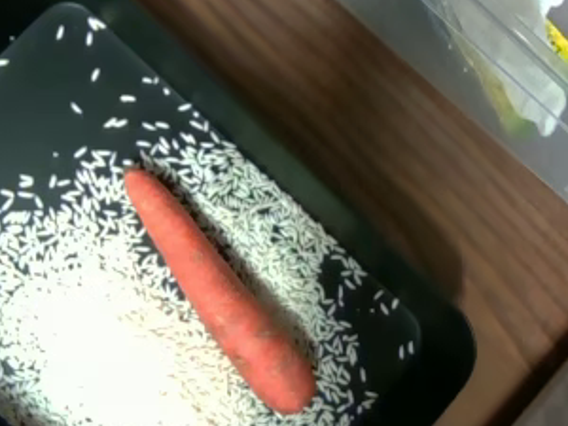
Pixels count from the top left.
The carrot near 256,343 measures 23 millimeters across.
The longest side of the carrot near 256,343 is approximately 136 millimeters.
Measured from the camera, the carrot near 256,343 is 277 millimeters away.
